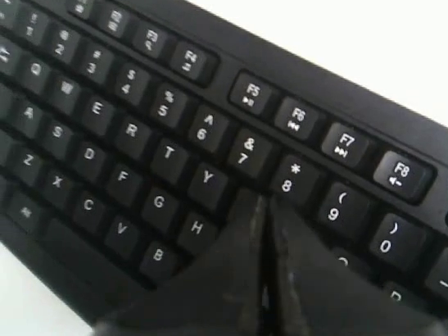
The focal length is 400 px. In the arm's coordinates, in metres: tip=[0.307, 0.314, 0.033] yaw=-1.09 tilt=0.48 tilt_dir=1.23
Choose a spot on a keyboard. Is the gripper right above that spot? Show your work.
Keyboard: pixel (124, 133)
Going straight down, the gripper lands at: (288, 225)
Offset right in the picture ≈ -0.071 m
Offset up in the picture ≈ 0.031 m
Picture right, in the arm's axes = (cos(yaw), sin(yaw)) = (cos(-1.09), sin(-1.09)) = (0.462, -0.887)
Picture up, in the arm's axes = (-sin(yaw), cos(yaw)) = (0.887, 0.462)
Move = offset right × picture right + offset up × picture up = -0.071 × (0.462, -0.887) + 0.031 × (0.887, 0.462) = (-0.005, 0.077) m
New position = tip + move = (0.307, 0.314) + (-0.005, 0.077) = (0.302, 0.391) m
Length of the move = √((-0.005)² + 0.077²) = 0.077 m
Lined up (within 0.02 m)? 0.077 ≥ 0.02, so no
